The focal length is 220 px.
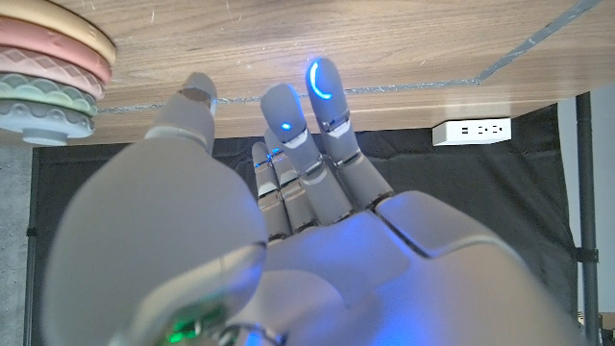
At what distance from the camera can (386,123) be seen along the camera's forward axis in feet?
1.681

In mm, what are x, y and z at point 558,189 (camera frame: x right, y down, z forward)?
(566, 24, 476)

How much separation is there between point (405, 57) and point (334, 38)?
9.2 centimetres

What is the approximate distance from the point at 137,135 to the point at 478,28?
69.3 cm

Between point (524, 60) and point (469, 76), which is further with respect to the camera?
point (469, 76)

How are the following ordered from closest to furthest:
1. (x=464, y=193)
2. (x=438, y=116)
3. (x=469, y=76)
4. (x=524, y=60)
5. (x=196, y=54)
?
(x=196, y=54) < (x=524, y=60) < (x=469, y=76) < (x=438, y=116) < (x=464, y=193)

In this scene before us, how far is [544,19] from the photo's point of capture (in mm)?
195

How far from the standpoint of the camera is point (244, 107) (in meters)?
0.389

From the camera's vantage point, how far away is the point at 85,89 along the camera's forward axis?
0.189 m

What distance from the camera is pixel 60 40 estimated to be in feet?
0.550

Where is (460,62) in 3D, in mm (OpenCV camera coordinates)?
(192, -128, 261)

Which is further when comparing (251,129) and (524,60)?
(251,129)

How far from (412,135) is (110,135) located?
78.6 cm

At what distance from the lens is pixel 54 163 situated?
26.88 inches

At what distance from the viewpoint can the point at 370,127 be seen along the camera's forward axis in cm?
54.4

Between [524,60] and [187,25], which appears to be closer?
[187,25]

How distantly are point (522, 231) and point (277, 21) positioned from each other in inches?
26.19

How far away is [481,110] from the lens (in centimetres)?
43.0

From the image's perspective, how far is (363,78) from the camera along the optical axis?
29.5 centimetres

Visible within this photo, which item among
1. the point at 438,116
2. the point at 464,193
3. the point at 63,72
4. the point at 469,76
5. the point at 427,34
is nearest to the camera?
the point at 63,72

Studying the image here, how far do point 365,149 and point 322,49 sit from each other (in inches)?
15.28

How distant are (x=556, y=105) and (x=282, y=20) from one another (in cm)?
63.5

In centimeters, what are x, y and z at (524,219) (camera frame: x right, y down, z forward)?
(51.8, 9.0, 50.3)
